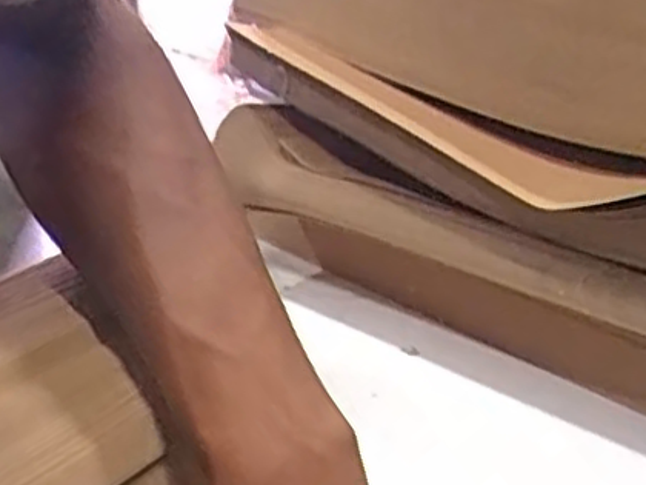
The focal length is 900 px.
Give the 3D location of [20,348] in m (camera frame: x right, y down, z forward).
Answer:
(-0.115, 0.041, 0.355)

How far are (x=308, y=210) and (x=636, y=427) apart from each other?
28.1 centimetres

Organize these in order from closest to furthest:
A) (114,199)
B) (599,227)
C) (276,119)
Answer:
(114,199) < (599,227) < (276,119)

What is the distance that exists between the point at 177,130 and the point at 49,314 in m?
0.09

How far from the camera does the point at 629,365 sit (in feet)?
2.05

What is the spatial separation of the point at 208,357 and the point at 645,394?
405 millimetres

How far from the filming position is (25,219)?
2242 mm

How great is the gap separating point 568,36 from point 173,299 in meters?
0.35

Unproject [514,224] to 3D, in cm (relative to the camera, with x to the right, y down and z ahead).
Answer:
(12.5, -1.2, 58.3)

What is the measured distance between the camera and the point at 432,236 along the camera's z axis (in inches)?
24.36

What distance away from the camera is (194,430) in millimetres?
314

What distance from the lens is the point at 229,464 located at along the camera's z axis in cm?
30.2

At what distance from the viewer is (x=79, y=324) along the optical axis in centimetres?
37.2

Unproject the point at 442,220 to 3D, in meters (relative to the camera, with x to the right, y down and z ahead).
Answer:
(0.082, -0.014, 0.614)

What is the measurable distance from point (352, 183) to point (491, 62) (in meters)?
0.13

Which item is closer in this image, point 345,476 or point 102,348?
point 345,476

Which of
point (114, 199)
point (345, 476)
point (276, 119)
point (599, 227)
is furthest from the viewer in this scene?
point (276, 119)

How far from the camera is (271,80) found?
67.7 centimetres

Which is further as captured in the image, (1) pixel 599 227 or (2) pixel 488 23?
(2) pixel 488 23

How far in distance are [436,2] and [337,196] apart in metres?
0.15

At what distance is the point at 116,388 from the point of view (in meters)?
0.35

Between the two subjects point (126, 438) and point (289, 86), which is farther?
point (289, 86)

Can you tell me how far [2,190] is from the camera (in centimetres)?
231.0
